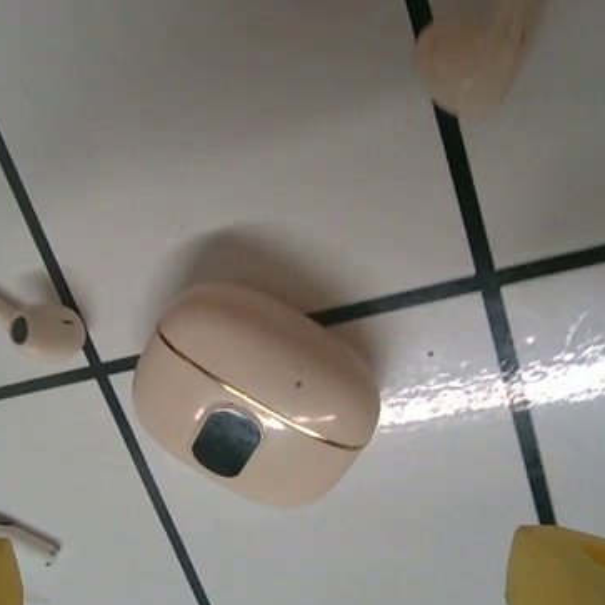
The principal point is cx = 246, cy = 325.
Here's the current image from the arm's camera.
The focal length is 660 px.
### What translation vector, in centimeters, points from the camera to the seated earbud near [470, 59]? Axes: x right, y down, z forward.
[4.0, -4.7, 11.6]

